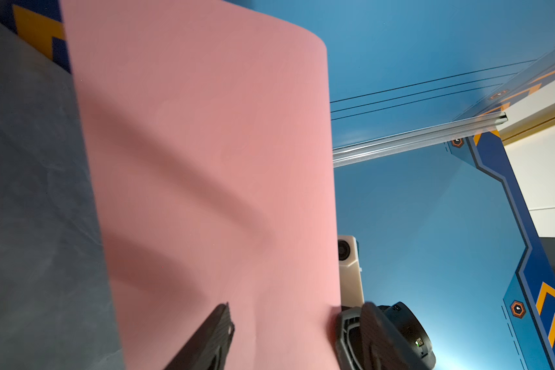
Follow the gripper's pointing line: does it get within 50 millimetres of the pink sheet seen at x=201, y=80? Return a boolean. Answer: False
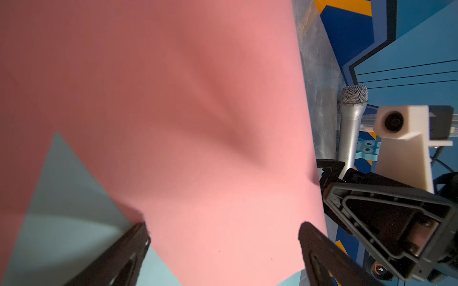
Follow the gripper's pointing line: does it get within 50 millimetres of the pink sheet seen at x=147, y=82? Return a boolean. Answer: False
